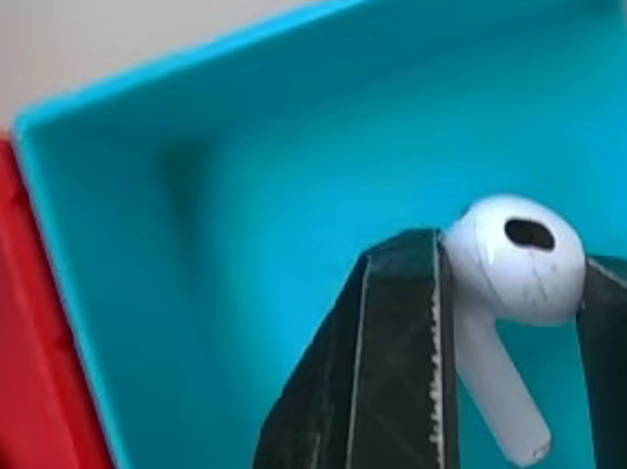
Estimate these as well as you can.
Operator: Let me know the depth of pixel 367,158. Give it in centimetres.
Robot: About 11.6cm from the camera.
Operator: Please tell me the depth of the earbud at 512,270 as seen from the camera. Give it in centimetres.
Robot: Around 9.2cm.
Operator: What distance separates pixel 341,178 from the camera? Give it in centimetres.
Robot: Depth: 11.6cm.
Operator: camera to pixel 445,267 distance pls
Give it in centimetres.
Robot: About 9.3cm from the camera.
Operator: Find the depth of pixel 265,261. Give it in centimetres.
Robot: The camera is 11.9cm from pixel 265,261.
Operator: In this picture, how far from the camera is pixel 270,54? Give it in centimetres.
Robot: Looks like 9.4cm.
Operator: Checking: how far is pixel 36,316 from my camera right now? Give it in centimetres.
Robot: I'd estimate 10.0cm.
